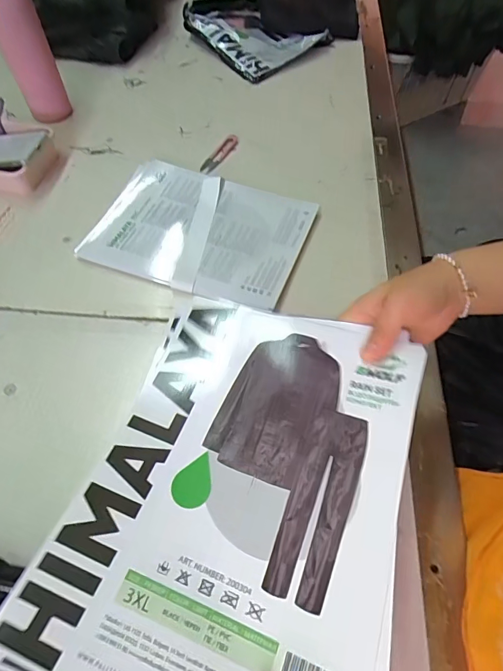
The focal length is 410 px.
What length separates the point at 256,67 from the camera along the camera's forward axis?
820mm

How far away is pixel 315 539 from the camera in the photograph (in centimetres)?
27.4

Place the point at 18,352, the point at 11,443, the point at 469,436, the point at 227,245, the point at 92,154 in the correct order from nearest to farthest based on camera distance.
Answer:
the point at 11,443
the point at 18,352
the point at 227,245
the point at 92,154
the point at 469,436

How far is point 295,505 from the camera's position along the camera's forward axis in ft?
0.944

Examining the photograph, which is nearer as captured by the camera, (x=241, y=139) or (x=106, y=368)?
(x=106, y=368)

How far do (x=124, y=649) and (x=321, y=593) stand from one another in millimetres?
122

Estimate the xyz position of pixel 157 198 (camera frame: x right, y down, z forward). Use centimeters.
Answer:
(-14.4, -21.0, 62.8)

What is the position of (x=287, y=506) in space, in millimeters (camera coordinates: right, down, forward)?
(25, 120, 289)

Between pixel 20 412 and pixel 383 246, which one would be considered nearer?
pixel 20 412

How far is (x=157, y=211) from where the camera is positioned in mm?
617

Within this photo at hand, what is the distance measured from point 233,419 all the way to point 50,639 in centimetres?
17.5

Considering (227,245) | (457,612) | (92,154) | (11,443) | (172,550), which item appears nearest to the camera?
(172,550)

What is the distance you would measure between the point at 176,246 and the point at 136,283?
0.077 meters

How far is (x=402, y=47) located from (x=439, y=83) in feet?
1.043

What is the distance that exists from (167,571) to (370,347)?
0.217m

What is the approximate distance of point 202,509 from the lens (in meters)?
0.293

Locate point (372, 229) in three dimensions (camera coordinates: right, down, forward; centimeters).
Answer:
(18.0, -15.8, 61.2)

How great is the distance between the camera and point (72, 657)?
23.7 centimetres

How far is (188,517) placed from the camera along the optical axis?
0.953 feet

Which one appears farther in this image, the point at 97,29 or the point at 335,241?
the point at 97,29

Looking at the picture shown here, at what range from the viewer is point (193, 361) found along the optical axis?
355 mm

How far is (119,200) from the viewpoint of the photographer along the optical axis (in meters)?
0.637

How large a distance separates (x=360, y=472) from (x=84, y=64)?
3.116 feet
